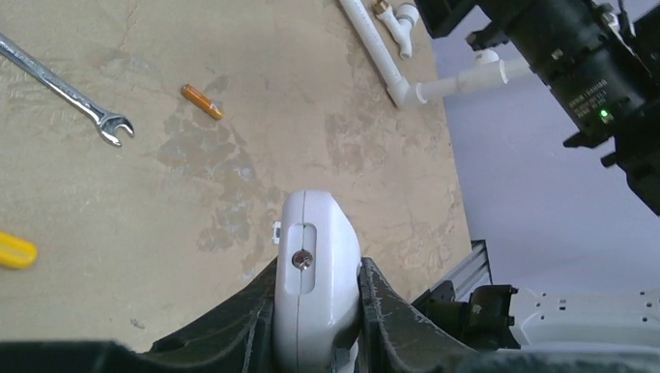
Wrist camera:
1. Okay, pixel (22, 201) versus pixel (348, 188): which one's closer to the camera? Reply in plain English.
It looks like pixel (22, 201) is nearer.
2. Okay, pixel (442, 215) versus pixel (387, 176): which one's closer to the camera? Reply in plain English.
It looks like pixel (387, 176) is nearer.
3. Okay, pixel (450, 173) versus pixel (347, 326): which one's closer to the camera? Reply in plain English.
It looks like pixel (347, 326) is nearer.
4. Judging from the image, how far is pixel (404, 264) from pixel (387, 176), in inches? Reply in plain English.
5.4 inches
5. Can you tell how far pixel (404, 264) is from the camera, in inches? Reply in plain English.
Its depth is about 24.8 inches.
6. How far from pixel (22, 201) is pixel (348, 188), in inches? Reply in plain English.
Straight line: 13.9 inches.
